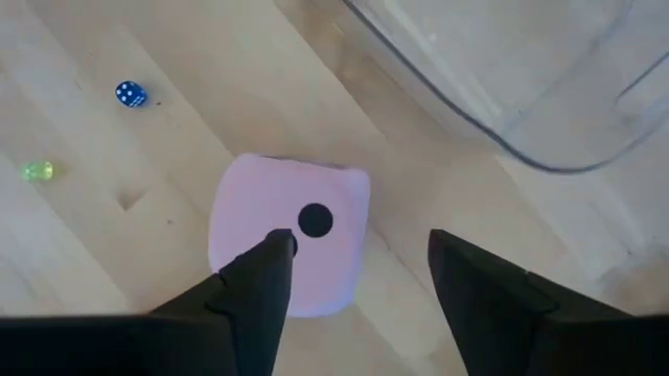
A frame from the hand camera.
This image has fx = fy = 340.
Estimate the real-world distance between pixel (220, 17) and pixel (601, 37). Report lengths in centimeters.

approximately 24.4 centimeters

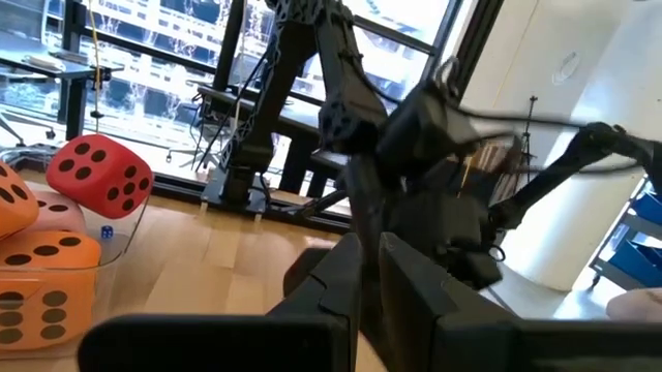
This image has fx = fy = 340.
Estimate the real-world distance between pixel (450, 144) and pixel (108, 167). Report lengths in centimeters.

approximately 37.9 centimeters

